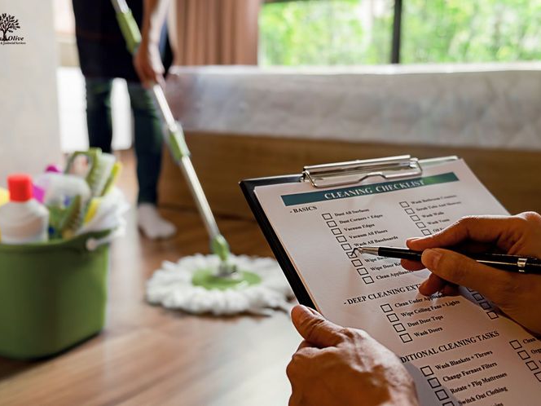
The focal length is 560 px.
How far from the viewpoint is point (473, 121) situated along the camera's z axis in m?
1.63

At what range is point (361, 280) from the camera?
1.76 ft

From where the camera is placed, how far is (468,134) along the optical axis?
164 cm

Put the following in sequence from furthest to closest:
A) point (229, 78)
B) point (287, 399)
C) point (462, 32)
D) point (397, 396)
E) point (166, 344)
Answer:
point (462, 32), point (229, 78), point (166, 344), point (287, 399), point (397, 396)

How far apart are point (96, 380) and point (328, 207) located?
54 cm

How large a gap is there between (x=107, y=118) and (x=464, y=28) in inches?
109

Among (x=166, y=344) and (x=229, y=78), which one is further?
(x=229, y=78)

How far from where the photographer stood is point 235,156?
207 centimetres

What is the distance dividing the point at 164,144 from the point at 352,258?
164 cm

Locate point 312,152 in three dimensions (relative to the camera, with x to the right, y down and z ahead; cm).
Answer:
(14, -17, 188)

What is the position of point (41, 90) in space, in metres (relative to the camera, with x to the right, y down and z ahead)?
(-0.43, -0.21, 1.03)

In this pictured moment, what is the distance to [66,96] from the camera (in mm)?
2801

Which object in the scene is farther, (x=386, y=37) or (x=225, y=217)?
(x=386, y=37)

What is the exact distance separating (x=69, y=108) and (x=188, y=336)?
84.5 inches

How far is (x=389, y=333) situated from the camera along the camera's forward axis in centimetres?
50

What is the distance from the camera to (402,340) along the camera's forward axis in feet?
1.64

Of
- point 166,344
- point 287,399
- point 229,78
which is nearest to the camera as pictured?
point 287,399

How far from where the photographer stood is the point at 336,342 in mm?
453

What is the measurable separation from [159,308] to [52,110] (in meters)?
0.47

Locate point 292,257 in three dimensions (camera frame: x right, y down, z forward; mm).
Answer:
(21, 51, 527)

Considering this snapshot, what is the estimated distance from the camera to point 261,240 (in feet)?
5.93

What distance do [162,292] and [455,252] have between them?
34.4 inches
